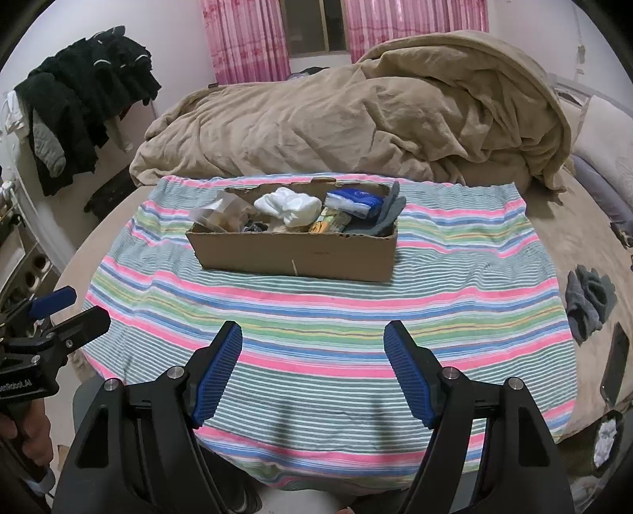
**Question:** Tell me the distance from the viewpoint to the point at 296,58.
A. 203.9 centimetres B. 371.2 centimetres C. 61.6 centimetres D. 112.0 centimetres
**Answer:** A. 203.9 centimetres

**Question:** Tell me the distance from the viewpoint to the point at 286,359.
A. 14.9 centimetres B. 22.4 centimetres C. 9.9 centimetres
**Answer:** B. 22.4 centimetres

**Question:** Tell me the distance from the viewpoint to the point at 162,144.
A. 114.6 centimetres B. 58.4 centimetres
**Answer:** B. 58.4 centimetres

